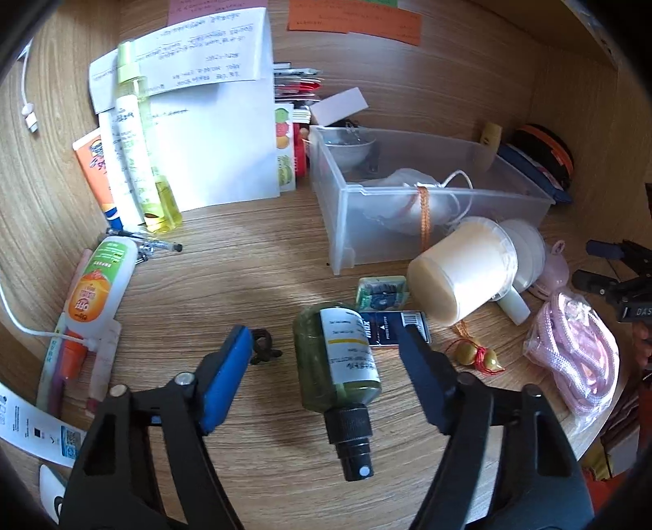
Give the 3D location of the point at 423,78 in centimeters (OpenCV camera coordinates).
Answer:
(16.5, -31.2, 31.2)

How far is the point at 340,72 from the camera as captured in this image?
296 mm

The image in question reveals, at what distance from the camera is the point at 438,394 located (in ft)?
0.223

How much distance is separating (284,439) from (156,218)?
24.5 centimetres

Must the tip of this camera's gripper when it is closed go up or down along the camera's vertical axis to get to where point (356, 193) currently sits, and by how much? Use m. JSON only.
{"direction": "up", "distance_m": 0.079}

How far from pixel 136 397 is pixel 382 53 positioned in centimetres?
45.7

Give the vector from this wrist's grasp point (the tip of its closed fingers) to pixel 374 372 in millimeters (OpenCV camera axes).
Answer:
(23, 15, -25)

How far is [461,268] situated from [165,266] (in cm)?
24.5

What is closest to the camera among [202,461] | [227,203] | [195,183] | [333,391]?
[202,461]

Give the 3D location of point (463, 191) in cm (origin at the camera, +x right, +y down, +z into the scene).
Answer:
(10.5, -5.5, 16.5)

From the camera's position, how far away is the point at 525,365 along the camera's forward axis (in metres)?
0.137

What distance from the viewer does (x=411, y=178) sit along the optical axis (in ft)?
0.656

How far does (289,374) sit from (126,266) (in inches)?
6.99

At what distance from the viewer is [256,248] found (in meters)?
0.223

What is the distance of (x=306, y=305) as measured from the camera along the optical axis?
0.594ft

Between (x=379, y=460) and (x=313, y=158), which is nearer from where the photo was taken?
(x=379, y=460)

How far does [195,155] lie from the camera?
228mm

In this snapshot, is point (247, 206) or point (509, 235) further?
point (247, 206)

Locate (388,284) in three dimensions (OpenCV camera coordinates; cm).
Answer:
(4.3, 1.4, 16.8)

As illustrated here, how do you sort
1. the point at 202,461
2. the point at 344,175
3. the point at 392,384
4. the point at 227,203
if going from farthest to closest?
the point at 344,175, the point at 227,203, the point at 392,384, the point at 202,461

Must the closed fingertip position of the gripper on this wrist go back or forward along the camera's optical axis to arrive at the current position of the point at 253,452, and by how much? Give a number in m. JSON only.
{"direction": "back", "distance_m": 0.025}

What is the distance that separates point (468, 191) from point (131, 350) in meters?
0.287

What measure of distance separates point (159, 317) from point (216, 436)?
10.5 centimetres

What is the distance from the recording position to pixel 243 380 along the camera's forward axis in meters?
0.138

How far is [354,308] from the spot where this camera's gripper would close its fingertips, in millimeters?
55

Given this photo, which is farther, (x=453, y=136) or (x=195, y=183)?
(x=453, y=136)

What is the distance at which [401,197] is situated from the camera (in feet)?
0.528
